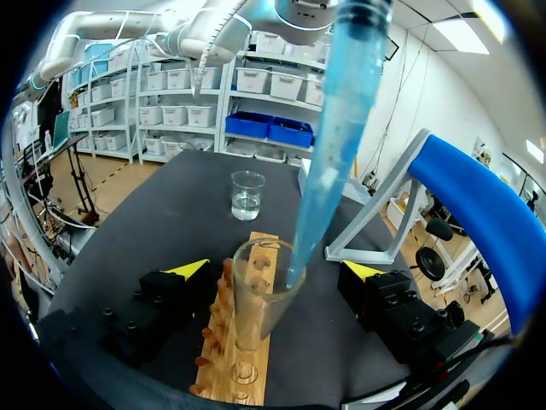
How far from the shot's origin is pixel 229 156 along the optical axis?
0.622 meters

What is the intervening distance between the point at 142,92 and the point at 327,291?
2401 millimetres

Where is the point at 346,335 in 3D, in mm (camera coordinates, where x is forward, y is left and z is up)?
(192, -102, -197)

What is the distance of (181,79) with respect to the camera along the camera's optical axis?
1372mm

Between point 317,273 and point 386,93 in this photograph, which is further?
point 386,93

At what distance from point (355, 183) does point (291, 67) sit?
1746mm

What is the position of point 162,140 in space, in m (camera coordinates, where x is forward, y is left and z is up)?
(1.764, 1.372, 0.710)

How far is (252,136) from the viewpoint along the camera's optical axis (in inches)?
64.26

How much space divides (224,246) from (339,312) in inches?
8.68

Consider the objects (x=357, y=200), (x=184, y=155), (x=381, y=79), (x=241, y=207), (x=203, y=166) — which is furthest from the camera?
(x=381, y=79)

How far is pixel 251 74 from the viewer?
4.244 ft

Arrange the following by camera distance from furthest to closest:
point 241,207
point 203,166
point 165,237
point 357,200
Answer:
1. point 203,166
2. point 357,200
3. point 241,207
4. point 165,237

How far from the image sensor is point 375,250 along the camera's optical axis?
1.176 feet

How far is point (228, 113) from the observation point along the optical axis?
164.4cm

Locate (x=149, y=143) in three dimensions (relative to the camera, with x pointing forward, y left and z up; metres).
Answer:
(1.793, 1.614, 0.708)

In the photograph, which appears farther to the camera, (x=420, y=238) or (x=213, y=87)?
(x=420, y=238)

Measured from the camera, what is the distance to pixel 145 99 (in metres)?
1.743

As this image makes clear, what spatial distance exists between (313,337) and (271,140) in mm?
1632

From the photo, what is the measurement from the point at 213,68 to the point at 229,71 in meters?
0.171

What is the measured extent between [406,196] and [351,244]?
1.910m

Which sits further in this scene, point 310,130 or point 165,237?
point 310,130

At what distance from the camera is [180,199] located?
0.375 meters

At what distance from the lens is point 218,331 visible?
16.4cm
